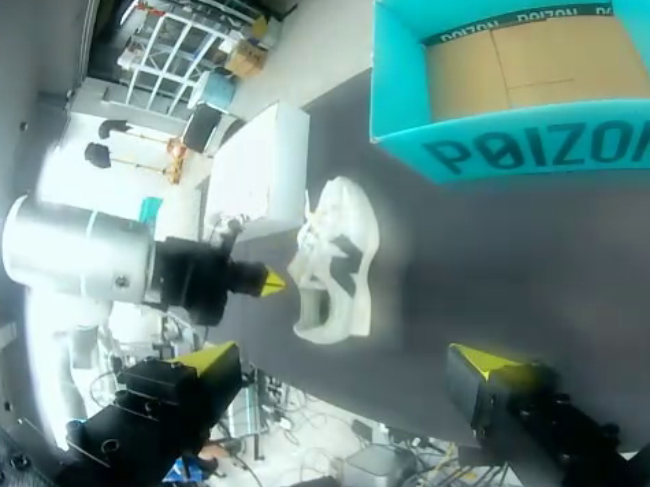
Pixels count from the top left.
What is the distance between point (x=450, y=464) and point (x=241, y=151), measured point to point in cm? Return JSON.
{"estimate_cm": 134.7}

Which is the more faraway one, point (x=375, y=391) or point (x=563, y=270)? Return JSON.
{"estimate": "point (x=375, y=391)"}

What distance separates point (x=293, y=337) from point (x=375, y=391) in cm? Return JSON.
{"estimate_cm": 23.9}

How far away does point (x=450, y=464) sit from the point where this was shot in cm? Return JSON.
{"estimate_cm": 82.7}

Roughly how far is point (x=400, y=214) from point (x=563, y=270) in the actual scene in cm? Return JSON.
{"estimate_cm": 26.9}

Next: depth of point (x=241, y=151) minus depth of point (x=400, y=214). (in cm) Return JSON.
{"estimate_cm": 26.9}

